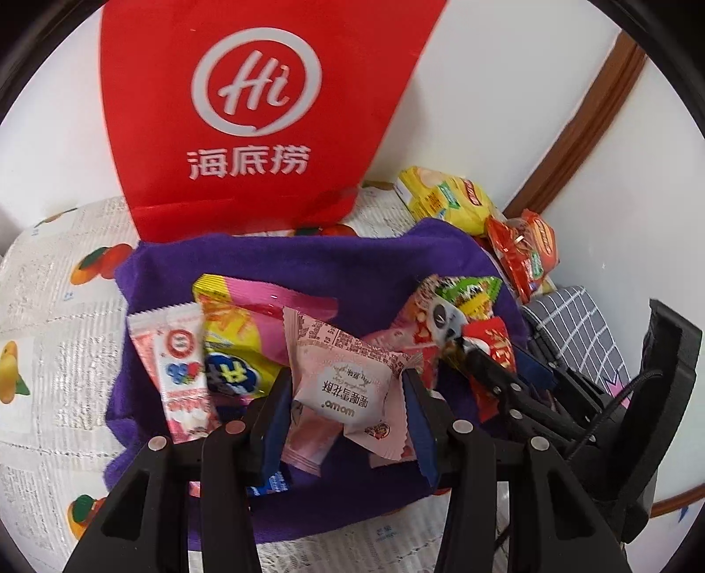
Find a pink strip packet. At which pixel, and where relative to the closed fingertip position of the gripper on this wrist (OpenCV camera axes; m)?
(180,370), offset (-0.075, -0.006, -0.027)

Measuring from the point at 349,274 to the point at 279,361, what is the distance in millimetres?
122

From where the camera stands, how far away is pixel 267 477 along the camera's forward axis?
6.7 centimetres

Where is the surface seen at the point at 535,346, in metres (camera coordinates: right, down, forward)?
(0.225, 0.048, 0.267)

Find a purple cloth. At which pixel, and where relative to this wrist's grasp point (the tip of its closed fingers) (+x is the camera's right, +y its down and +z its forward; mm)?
(273, 260), offset (-60, -72, 84)

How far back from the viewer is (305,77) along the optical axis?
129mm

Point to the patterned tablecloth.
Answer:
[53,308]

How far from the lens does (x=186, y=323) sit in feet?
0.36

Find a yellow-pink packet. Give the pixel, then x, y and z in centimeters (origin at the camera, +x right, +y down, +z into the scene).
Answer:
[238, 326], at (-5.7, 1.0, 13.2)

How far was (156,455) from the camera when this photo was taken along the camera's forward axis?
5.6 cm

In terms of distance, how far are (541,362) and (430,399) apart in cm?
14.3

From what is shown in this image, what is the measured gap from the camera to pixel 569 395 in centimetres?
14.3

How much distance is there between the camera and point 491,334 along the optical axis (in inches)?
7.09

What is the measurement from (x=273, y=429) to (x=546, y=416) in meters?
0.14

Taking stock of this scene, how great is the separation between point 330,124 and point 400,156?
217 mm

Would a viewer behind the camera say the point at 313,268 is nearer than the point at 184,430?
No

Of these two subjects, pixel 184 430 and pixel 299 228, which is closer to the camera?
pixel 184 430

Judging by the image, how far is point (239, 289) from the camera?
6.82 inches

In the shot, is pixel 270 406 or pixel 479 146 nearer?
pixel 270 406

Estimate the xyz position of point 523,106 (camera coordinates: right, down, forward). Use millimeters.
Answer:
(294, -332, 286)

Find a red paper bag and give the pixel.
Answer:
(247, 110)

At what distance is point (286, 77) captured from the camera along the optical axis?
124mm
